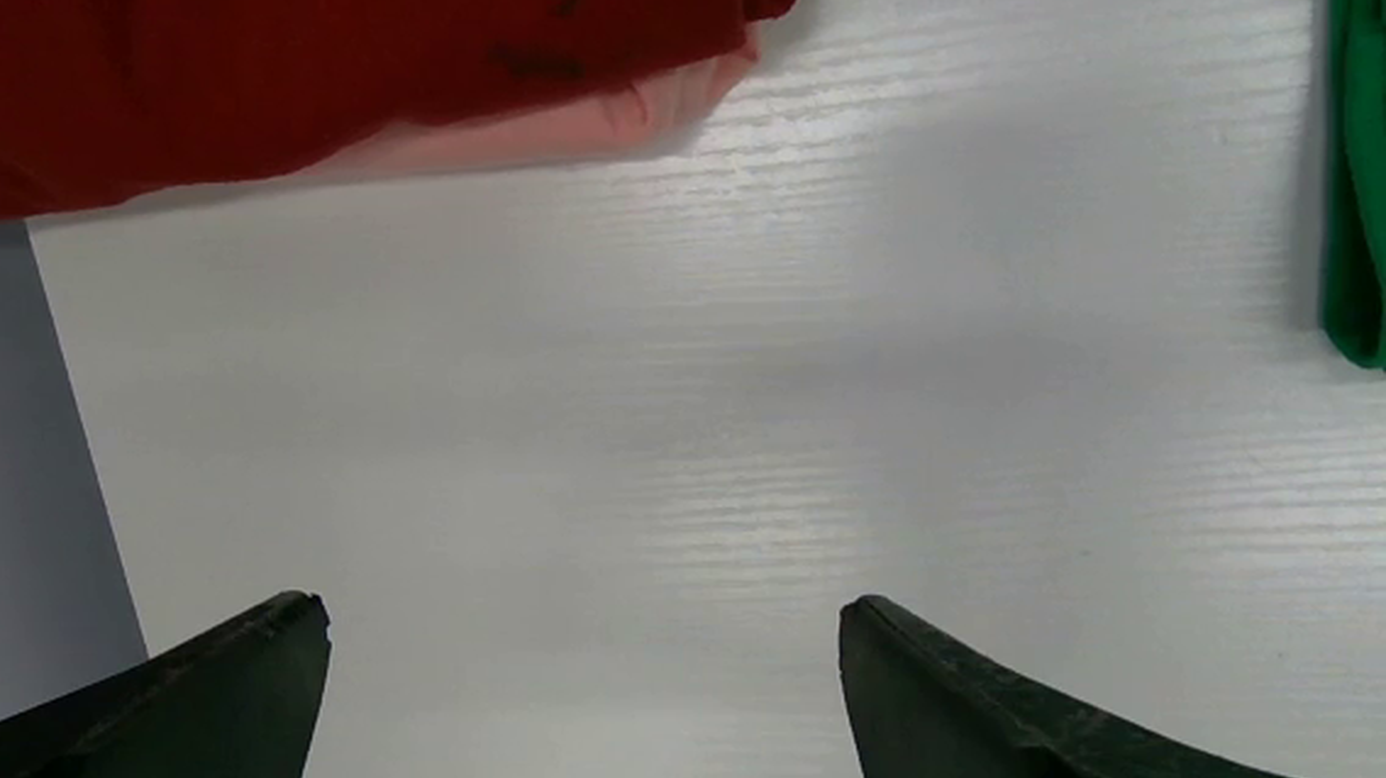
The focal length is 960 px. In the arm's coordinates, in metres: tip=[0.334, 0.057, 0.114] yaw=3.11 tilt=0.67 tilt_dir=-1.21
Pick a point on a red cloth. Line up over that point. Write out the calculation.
Red cloth: pixel (32, 59)
Where the gripper would land: (705, 461)
Gap right in the picture: about -0.123 m
Gap up in the picture: about 0.090 m
Picture right, in the arm's axes = (cos(yaw), sin(yaw)) = (cos(3.11), sin(3.11)) = (-1.000, 0.032)
Picture up, in the arm's axes = (-sin(yaw), cos(yaw)) = (-0.032, -1.000)
Move = gap right * picture right + gap up * picture up = -0.123 * (-1.000, 0.032) + 0.090 * (-0.032, -1.000) = (0.120, -0.094) m
New position = tip + move = (0.334, 0.057) + (0.120, -0.094) = (0.454, -0.037) m
Length of the move = sqrt(0.120^2 + (-0.094)^2) = 0.152 m
Lined up already (within 0.02 m)? 0.152 >= 0.02, so no
